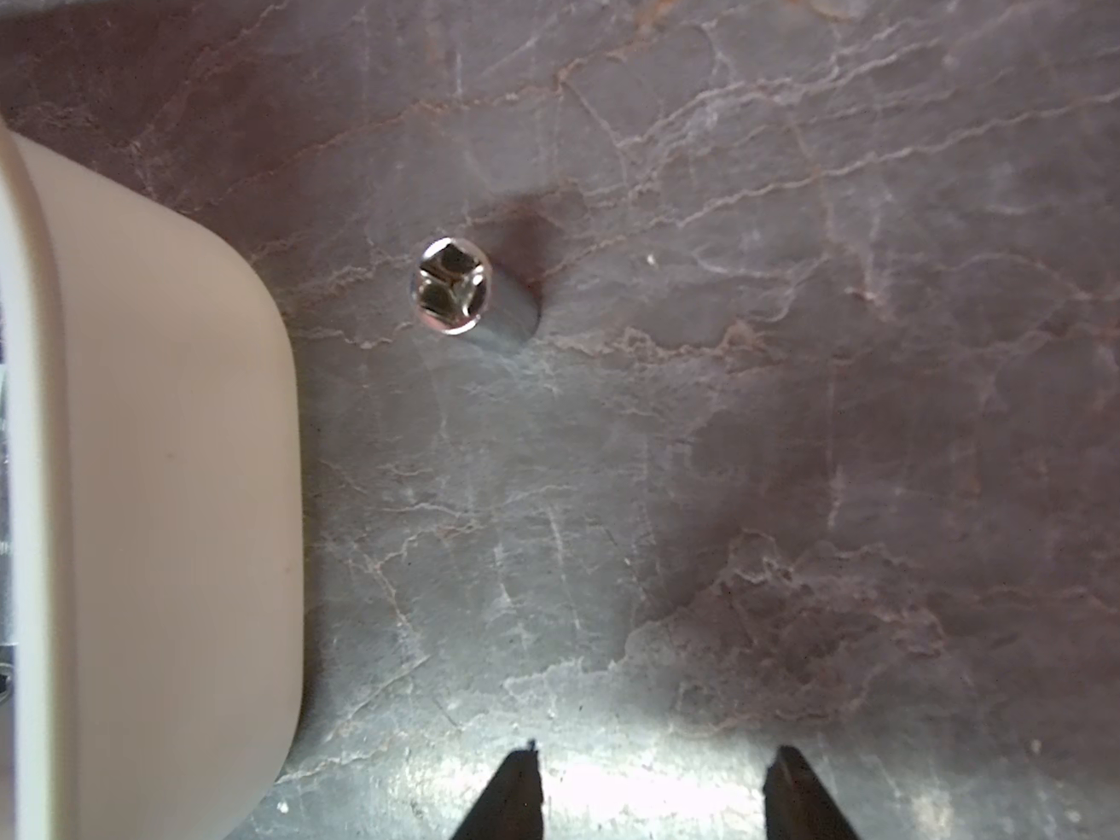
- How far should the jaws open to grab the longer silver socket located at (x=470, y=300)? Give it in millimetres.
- 16 mm.
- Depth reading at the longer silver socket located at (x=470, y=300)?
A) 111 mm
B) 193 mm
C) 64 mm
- A
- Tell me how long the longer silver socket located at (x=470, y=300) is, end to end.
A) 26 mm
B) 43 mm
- A
